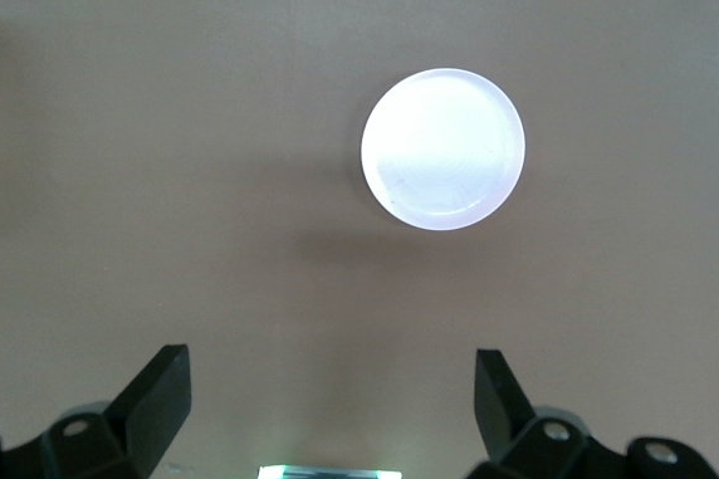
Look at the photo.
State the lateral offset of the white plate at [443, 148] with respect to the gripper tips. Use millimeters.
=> Just about 101 millimeters right.
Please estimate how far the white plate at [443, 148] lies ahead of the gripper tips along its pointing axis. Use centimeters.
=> About 40.9 centimeters, forward only.
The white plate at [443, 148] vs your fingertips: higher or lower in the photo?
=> The white plate at [443, 148] is higher in the photo.
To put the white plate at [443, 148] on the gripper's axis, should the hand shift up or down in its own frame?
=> The gripper should go up.
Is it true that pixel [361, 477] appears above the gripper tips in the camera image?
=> No.
